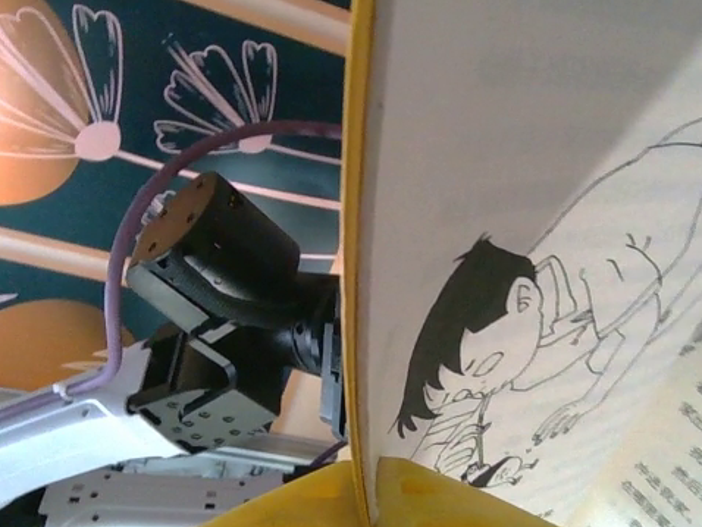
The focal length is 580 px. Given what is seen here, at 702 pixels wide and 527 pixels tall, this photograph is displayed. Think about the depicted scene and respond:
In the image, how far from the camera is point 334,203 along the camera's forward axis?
0.698 metres

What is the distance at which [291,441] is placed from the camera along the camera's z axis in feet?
2.794

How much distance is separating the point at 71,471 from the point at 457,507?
1.249 ft

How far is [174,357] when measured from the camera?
0.347 m

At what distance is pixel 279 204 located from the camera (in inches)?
27.18

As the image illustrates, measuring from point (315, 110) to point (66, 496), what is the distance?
437 millimetres

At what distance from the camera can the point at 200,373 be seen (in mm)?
328

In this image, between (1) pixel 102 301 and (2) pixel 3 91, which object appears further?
(1) pixel 102 301

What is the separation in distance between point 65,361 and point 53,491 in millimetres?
374

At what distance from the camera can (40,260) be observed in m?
0.698

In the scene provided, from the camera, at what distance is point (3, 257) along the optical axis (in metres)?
0.691

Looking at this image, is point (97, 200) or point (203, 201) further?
point (97, 200)

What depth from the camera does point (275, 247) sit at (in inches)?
11.47

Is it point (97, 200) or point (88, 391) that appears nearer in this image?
point (88, 391)

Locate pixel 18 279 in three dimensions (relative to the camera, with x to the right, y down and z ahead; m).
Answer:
(-0.408, 0.020, 0.709)

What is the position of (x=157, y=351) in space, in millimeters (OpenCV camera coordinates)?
(-119, 55, 358)

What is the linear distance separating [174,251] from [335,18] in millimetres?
414
